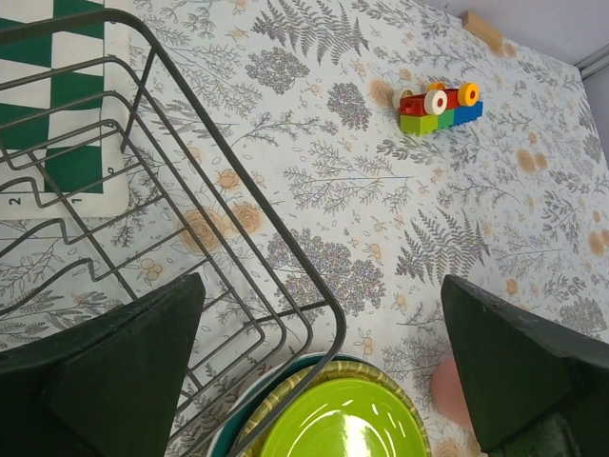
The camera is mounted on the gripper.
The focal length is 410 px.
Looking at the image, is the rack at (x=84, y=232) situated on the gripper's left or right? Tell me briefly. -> Left for the rack.
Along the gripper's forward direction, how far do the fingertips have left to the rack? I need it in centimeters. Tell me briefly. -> 11.2 centimeters from the fingertips.
